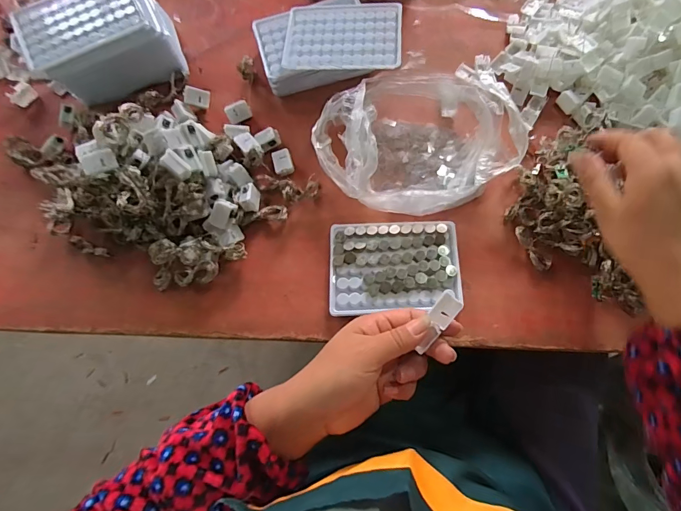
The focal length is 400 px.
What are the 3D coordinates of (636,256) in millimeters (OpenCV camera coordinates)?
(215, 1, 264)

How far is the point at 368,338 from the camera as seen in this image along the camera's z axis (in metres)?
0.31

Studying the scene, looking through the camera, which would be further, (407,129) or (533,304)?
(407,129)

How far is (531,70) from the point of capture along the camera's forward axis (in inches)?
17.64

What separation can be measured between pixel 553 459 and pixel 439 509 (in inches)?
7.71

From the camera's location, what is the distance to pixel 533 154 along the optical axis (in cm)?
42.9

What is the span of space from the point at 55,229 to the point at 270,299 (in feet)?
0.77

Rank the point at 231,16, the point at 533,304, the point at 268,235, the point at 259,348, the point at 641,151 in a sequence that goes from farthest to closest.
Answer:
the point at 259,348 > the point at 231,16 > the point at 268,235 > the point at 533,304 > the point at 641,151

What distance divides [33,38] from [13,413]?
2.629 feet

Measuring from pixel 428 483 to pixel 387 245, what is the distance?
21.3cm

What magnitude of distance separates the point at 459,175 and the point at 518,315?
0.526 ft

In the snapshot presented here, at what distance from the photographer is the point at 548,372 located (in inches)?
16.91

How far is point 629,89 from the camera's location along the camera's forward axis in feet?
1.36

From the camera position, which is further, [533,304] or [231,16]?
[231,16]

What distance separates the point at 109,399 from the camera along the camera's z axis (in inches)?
36.53

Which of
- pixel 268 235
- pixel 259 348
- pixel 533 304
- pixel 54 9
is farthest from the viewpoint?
pixel 259 348

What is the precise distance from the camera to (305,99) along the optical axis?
49.4 centimetres

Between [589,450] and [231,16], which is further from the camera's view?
[231,16]

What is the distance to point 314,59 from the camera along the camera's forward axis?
439 millimetres

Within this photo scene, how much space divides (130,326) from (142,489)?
15.7 cm

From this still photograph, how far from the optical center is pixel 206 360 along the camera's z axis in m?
0.92

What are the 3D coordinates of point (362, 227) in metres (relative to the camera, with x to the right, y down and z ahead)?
(0.026, -0.029, 0.410)

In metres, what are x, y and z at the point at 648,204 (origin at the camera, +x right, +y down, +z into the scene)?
(0.216, -0.036, 0.253)
